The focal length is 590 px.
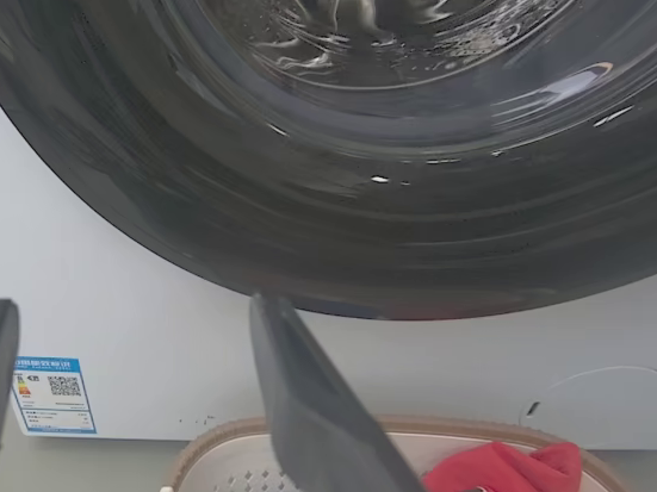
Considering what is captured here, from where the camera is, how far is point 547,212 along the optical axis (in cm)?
35.7

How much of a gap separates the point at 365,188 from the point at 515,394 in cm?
26.3

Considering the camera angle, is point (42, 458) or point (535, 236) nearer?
point (535, 236)

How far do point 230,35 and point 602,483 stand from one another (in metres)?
0.362

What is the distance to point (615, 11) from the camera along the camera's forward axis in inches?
14.88

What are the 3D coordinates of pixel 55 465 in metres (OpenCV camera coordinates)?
(-0.259, 0.214, 0.513)

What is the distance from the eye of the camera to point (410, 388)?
0.502 metres

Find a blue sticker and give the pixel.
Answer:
(55,397)

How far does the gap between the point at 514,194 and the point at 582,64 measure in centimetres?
8.8

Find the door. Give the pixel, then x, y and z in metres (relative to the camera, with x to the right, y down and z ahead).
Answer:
(236,207), at (-0.052, -0.022, 0.335)

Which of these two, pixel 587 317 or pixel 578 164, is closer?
pixel 578 164

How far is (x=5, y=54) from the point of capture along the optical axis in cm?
26.2

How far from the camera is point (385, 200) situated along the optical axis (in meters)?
0.352

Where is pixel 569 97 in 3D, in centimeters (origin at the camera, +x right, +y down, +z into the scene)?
(13.0, -8.3, 37.7)

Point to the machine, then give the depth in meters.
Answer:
(69, 266), 0.384 meters

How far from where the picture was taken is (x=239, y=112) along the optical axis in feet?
1.080

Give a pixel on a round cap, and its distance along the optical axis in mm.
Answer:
(596,404), 540 mm

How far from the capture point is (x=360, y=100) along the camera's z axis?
1.265ft

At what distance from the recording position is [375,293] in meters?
0.375

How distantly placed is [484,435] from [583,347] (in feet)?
0.368

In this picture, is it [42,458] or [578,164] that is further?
[42,458]
